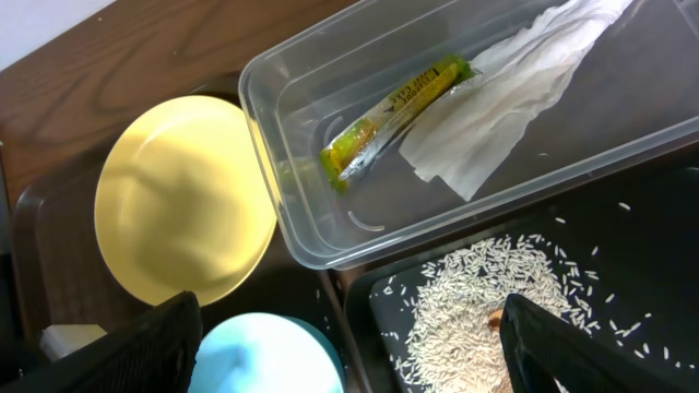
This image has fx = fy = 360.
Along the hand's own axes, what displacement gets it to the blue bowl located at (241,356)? left 0.077 m, down 0.144 m, forward 0.114 m
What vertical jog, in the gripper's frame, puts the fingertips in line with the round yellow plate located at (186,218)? down 0.083 m
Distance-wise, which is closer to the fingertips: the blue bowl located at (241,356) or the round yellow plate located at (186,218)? the blue bowl
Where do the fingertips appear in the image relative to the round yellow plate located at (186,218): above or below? below
